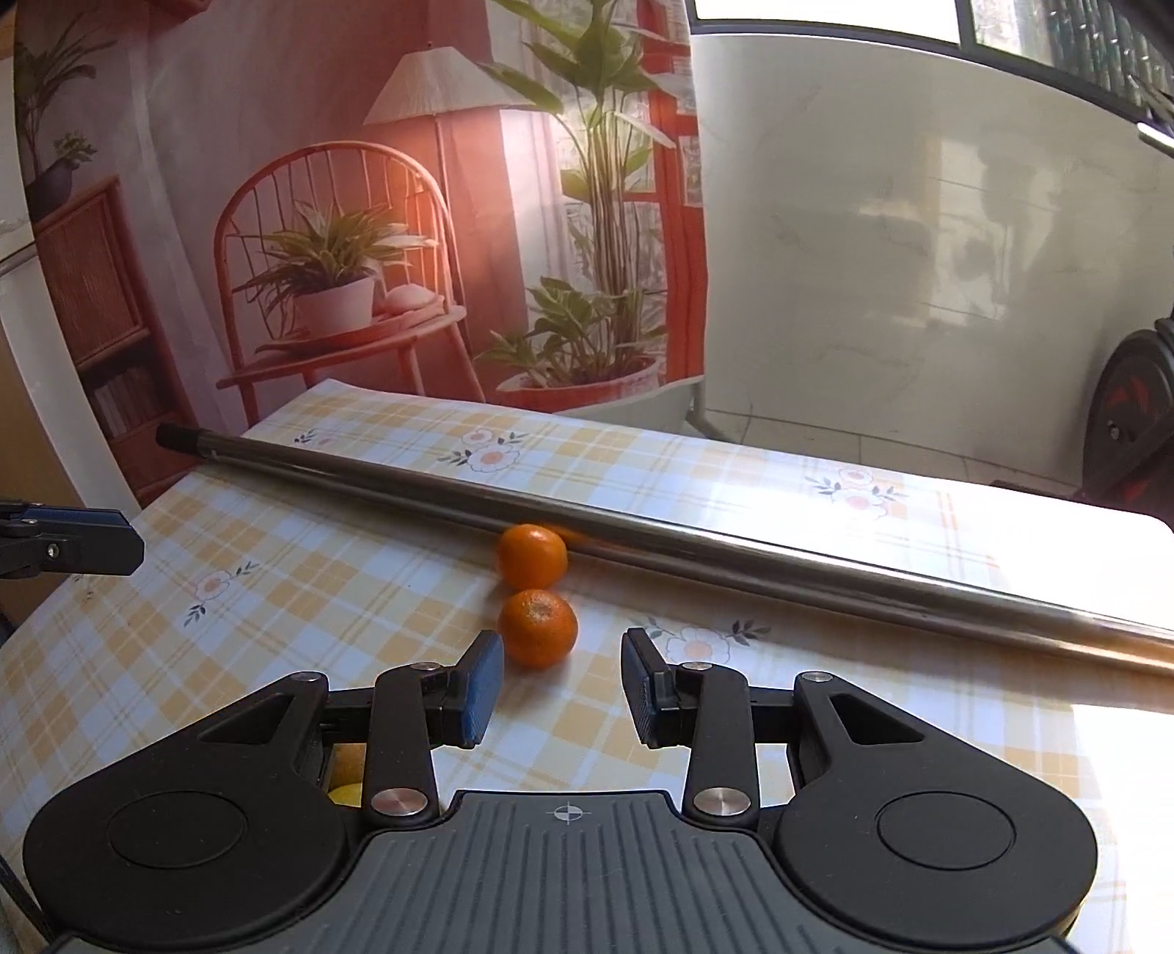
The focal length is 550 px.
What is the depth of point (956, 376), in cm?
105.1
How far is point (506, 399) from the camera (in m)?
1.048
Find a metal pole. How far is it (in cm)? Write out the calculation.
Pixel: (743, 564)
Edges: (662, 572), (672, 523)
Span in the image = sqrt((672 - 662)^2 + (572 - 523)^2) = 50 px
Physical span: about 2.6 cm
Depth = focal length * physical span / span in the image = 550 * 2.6 / 50 = 28.6 cm
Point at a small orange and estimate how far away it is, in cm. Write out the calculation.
Pixel: (536, 621)
Edges: (525, 590), (550, 665)
Span in the image = sqrt((550 - 525)^2 + (665 - 590)^2) = 79 px
Physical span: about 3.7 cm
Depth = focal length * physical span / span in the image = 550 * 3.7 / 79 = 25.8 cm
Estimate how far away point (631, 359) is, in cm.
107.4
